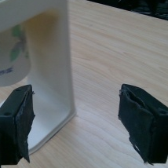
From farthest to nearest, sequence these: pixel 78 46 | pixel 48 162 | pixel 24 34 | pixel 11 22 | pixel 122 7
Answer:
pixel 122 7, pixel 78 46, pixel 48 162, pixel 24 34, pixel 11 22

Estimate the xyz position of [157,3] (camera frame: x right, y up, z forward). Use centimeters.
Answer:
(67.1, 74.5, 167.3)

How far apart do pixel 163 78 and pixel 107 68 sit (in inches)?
3.79

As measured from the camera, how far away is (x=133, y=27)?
439 mm

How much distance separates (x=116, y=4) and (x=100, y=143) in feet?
5.51

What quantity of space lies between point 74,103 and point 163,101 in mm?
139

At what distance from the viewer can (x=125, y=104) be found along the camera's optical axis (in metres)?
0.10

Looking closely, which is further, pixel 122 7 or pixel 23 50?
pixel 122 7

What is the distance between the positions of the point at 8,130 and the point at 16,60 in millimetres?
106

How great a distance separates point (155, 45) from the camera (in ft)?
1.27

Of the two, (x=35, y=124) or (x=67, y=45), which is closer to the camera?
(x=67, y=45)

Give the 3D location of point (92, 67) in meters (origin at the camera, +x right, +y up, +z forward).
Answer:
(0.015, 0.031, 0.336)

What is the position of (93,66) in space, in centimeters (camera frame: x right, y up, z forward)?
(1.7, 3.5, 33.9)

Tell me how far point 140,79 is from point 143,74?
1.4 centimetres

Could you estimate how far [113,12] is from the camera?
498 mm

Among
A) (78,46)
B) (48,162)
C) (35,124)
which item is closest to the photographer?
(48,162)

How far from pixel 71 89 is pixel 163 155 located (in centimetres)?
15.5

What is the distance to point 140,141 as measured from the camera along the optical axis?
8.4 centimetres

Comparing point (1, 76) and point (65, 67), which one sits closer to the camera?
point (1, 76)

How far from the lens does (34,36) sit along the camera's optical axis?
18.8cm

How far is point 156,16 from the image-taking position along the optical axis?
1761mm

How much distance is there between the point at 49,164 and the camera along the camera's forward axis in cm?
21.0

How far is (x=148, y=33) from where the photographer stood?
41.8 cm
